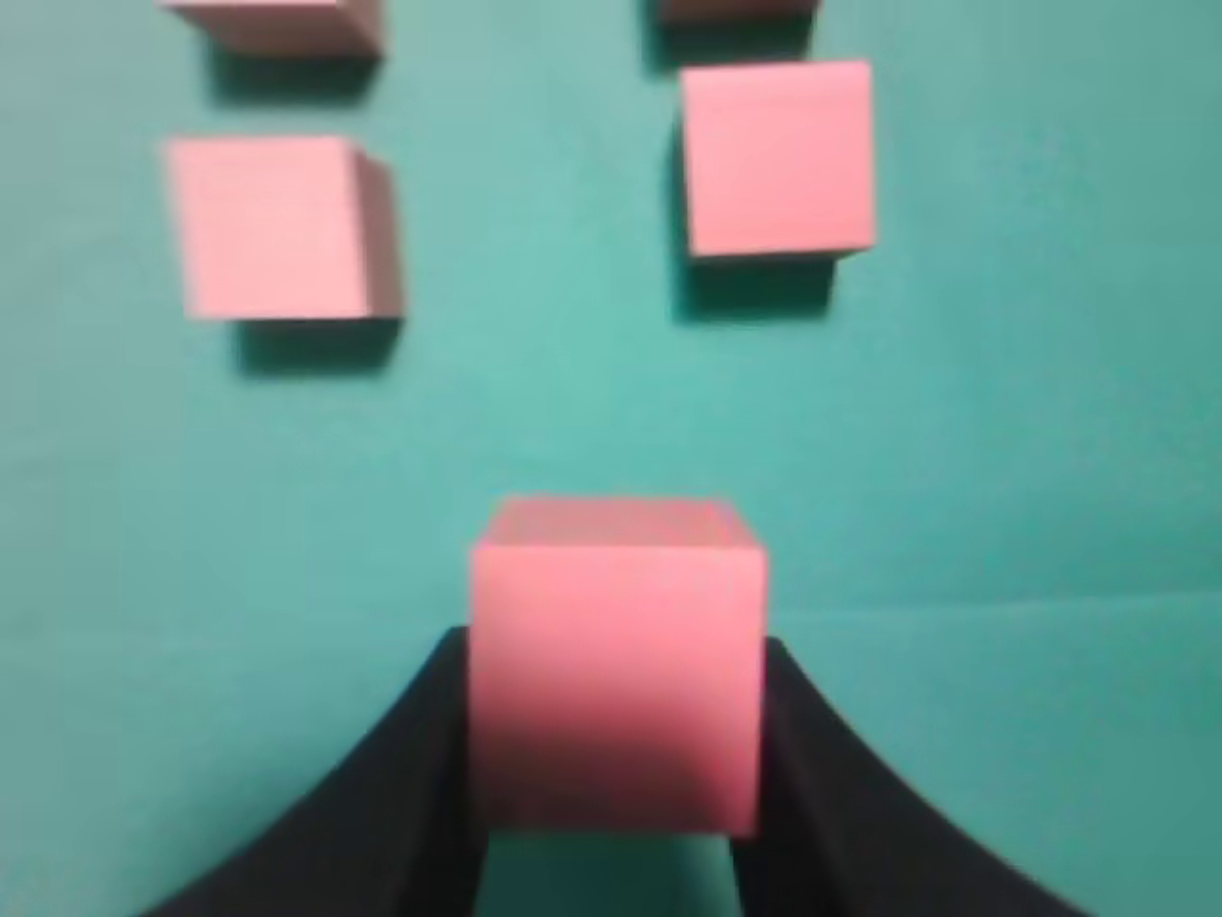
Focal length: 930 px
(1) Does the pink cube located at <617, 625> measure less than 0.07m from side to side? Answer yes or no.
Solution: yes
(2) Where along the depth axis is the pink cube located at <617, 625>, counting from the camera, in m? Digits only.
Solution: 0.094
